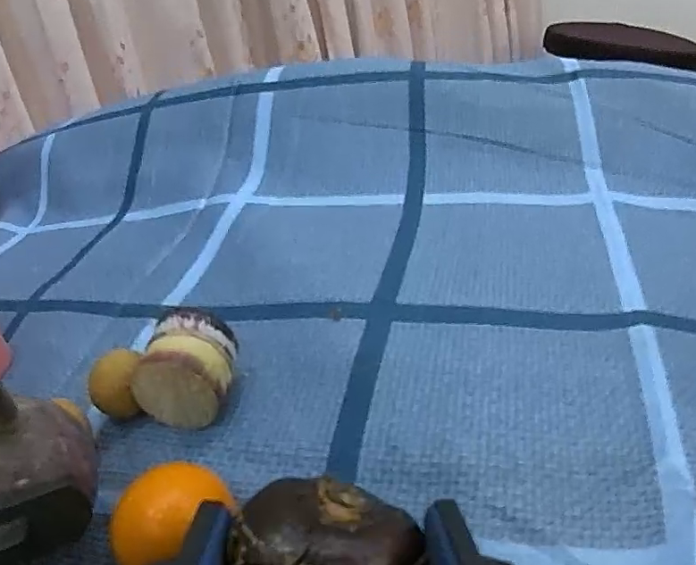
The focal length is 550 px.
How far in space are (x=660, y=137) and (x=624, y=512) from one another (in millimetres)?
247

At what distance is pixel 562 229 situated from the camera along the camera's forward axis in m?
0.260

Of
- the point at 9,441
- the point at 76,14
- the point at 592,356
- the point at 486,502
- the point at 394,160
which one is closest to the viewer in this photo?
the point at 9,441

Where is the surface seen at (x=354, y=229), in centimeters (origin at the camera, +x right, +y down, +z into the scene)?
(0.3, -2.8, 28.8)

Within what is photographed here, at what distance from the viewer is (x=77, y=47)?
969 millimetres

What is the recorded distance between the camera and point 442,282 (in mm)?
237

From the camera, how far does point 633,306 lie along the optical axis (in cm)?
20.5

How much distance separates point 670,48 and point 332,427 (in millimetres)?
2015

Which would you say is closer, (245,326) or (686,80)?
(245,326)

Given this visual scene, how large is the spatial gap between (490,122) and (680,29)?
2292mm

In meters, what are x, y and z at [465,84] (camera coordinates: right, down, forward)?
(0.076, -0.132, 0.337)

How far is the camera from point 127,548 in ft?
0.402

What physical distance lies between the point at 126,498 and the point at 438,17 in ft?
6.575

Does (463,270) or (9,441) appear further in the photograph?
(463,270)

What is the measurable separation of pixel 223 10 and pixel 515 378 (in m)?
1.317

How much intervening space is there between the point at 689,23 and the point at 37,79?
92.86 inches

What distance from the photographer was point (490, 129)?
323mm

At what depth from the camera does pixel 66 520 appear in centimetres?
12.0

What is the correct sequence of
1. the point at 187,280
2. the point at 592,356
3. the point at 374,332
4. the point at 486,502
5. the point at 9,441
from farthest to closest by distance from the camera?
the point at 187,280 > the point at 374,332 > the point at 592,356 > the point at 486,502 > the point at 9,441

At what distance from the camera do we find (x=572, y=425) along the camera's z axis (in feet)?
0.532

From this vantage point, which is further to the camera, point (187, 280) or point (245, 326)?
point (187, 280)

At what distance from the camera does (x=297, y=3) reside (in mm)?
1297

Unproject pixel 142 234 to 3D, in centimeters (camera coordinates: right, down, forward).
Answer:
(-13.0, -3.4, 33.2)
